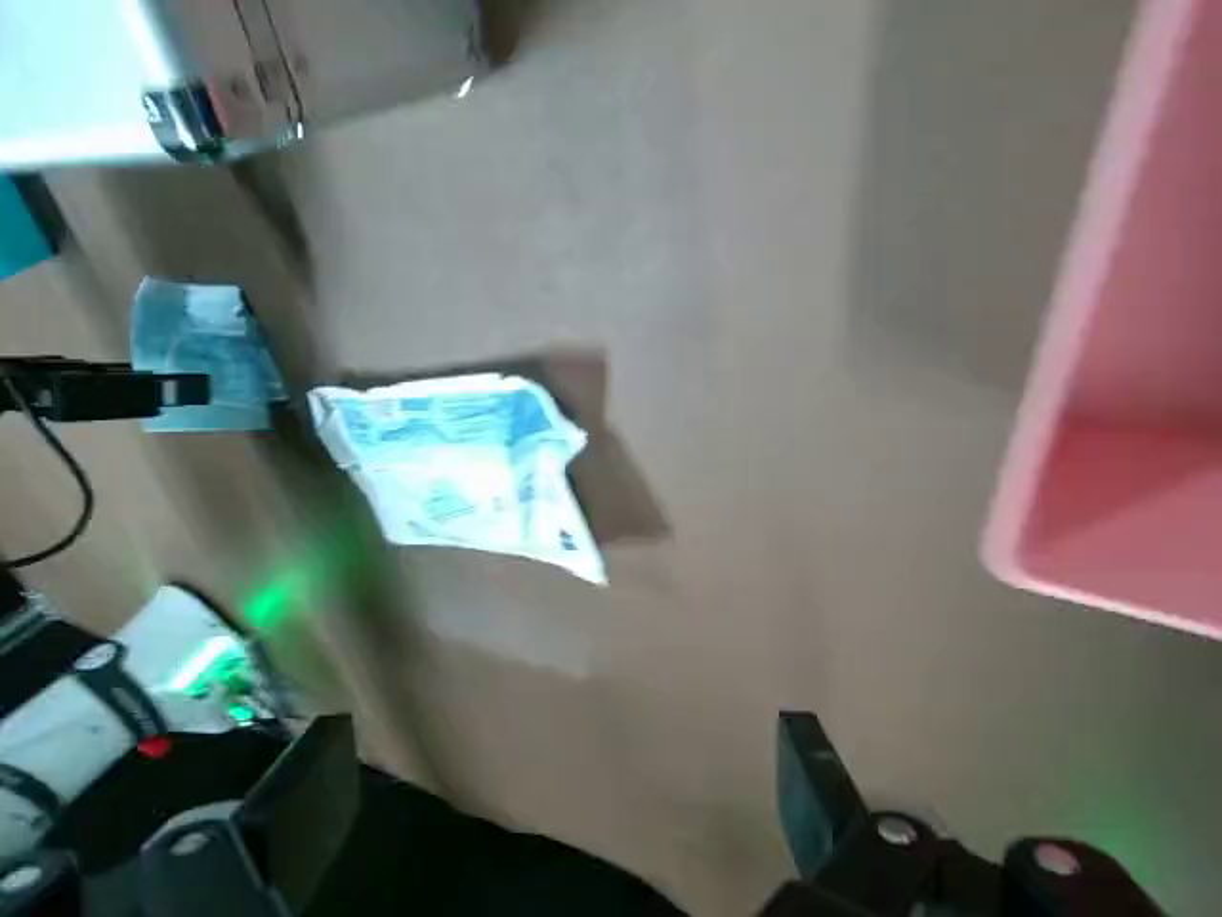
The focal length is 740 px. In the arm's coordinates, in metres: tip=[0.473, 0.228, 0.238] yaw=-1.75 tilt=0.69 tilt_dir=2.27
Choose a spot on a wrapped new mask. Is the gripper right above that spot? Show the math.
Wrapped new mask: pixel (470, 469)
Going straight down, the gripper lands at: (842, 310)
Offset right in the image: about -0.206 m
Offset up in the image: about -0.142 m
Image right, in the arm's axes = (cos(yaw), sin(yaw)) = (cos(-1.75), sin(-1.75)) = (-0.178, -0.984)
Image up, in the arm's axes = (-sin(yaw), cos(yaw)) = (0.984, -0.178)
Move = offset right * image right + offset up * image up = -0.206 * (-0.178, -0.984) + (-0.142) * (0.984, -0.178) = (-0.103, 0.228) m
Target = tip + move = (0.473, 0.228) + (-0.103, 0.228) = (0.370, 0.456) m
Length of the move = sqrt((-0.103)^2 + 0.228^2) = 0.250 m
Lined up (within 0.02 m)? 0.250 >= 0.02, so no
